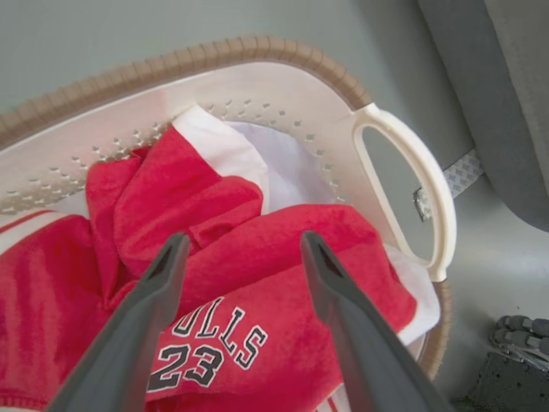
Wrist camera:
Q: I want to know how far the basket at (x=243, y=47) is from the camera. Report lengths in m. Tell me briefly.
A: The distance from the camera to the basket at (x=243, y=47) is 0.148 m.
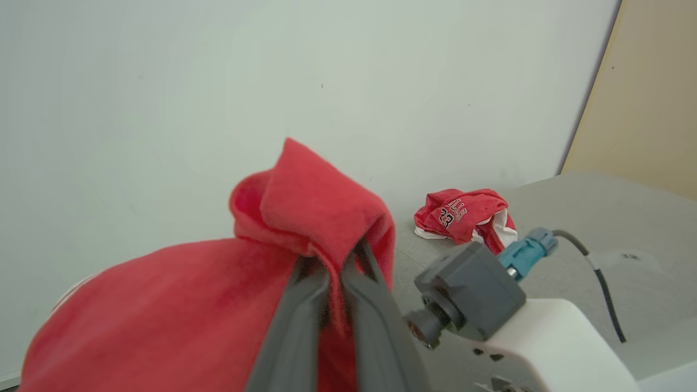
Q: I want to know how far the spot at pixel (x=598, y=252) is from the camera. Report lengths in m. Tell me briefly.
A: The distance from the camera to the spot at pixel (x=598, y=252) is 0.609 m.
